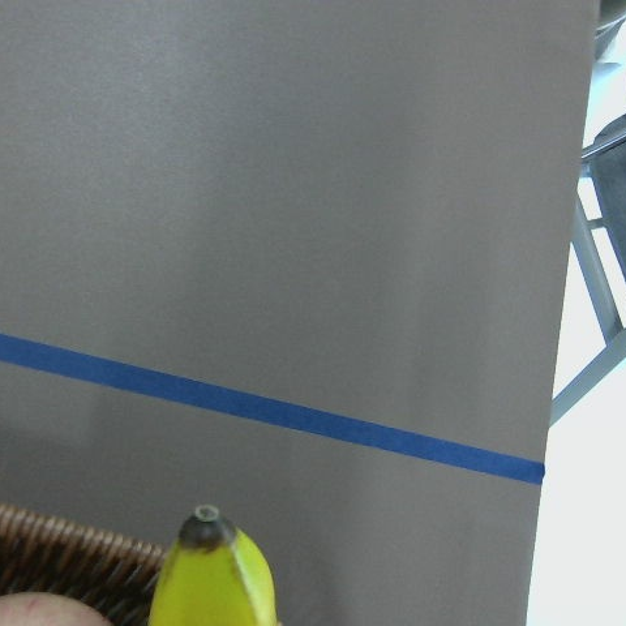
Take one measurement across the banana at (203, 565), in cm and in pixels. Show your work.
Physical size: about 2.9 cm
Edge pixels: (163, 565), (268, 565)
Size in the image = 268 - 163 = 105 px
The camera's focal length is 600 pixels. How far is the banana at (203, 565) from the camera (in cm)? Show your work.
Depth = focal length * physical size / size in the image = 600 * 2.9 / 105 = 16.6 cm
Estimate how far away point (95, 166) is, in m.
0.252
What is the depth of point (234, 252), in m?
0.261
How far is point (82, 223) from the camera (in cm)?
24.7
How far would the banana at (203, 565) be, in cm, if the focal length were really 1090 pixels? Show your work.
Depth = focal length * physical size / size in the image = 1090 * 2.9 / 105 = 30.1 cm
